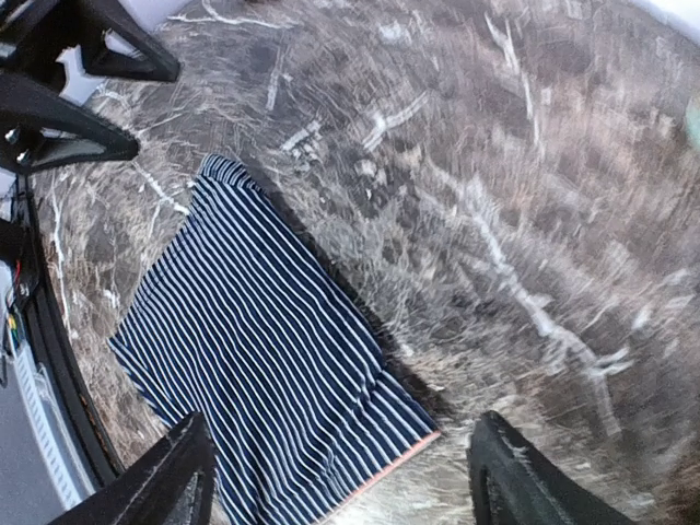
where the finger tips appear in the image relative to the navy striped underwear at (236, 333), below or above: Below
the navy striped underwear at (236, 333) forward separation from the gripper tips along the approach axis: 15.2 centimeters
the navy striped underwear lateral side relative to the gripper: Left
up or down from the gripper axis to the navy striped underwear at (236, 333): Down
